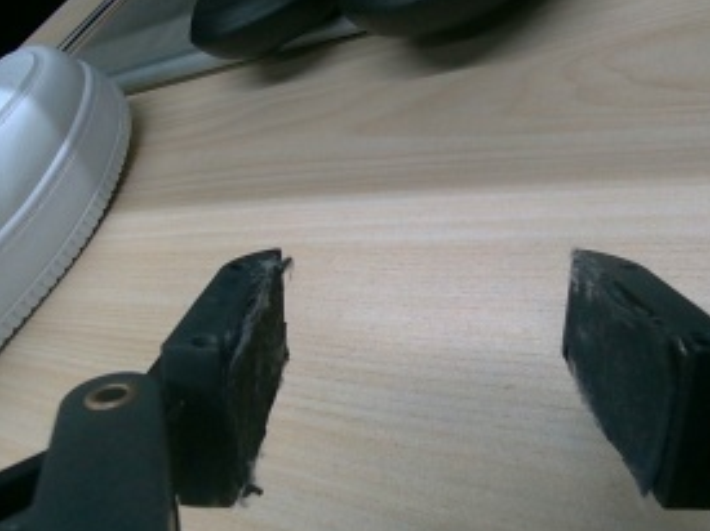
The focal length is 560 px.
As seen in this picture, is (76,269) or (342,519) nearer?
(342,519)

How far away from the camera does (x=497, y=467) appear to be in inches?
4.49

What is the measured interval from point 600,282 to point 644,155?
77mm

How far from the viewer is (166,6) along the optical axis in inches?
15.73

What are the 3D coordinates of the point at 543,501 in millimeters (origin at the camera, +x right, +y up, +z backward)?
(36, -45, -106)

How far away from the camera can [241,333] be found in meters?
0.076

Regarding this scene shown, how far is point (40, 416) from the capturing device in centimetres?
19.5

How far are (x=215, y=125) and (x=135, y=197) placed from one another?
4.9cm

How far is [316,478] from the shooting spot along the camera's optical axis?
132 millimetres

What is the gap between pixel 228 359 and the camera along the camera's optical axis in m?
0.071

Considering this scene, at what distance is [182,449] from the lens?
7.2cm

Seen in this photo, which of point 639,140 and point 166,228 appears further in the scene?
point 166,228

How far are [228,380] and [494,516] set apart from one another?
0.067m

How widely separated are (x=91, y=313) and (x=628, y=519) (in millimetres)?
192

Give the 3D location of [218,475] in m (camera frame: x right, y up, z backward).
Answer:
(-0.018, -0.027, -0.073)

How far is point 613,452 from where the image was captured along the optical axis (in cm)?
10.6

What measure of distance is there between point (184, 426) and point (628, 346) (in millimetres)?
59

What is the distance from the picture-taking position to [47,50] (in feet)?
0.918

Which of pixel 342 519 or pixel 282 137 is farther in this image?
pixel 282 137

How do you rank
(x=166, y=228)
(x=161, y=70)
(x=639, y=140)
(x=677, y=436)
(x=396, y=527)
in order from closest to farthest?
(x=677, y=436) → (x=396, y=527) → (x=639, y=140) → (x=166, y=228) → (x=161, y=70)

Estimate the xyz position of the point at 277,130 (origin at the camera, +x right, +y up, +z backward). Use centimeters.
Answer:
(-3.2, 5.7, -23.6)

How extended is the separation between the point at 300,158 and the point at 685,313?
164 millimetres

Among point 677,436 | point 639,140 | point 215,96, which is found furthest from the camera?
point 215,96
